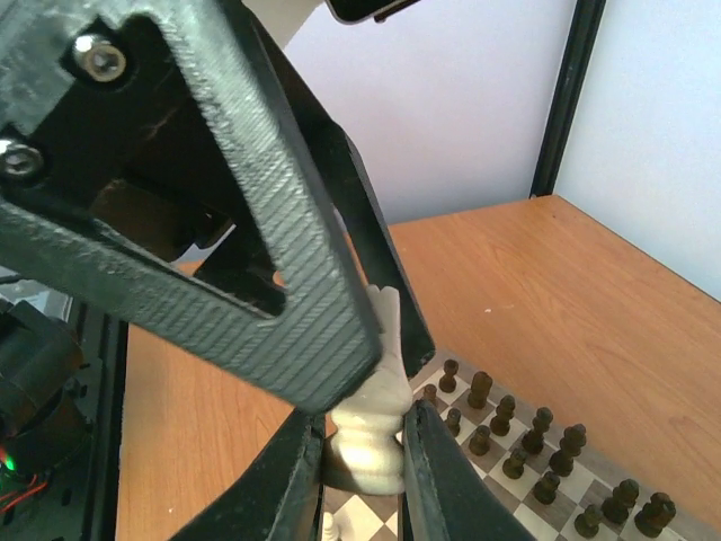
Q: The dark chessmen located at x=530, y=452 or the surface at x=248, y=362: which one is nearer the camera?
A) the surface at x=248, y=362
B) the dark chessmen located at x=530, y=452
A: A
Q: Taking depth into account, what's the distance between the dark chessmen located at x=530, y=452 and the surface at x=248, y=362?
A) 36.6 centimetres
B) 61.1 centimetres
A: A
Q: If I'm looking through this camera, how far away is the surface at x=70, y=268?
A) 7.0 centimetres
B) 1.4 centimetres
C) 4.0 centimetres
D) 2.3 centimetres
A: A
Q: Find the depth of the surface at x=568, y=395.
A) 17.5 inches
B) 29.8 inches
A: A
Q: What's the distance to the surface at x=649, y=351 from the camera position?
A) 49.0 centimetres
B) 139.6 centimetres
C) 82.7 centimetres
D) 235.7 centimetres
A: A
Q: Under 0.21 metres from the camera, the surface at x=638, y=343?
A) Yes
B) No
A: B
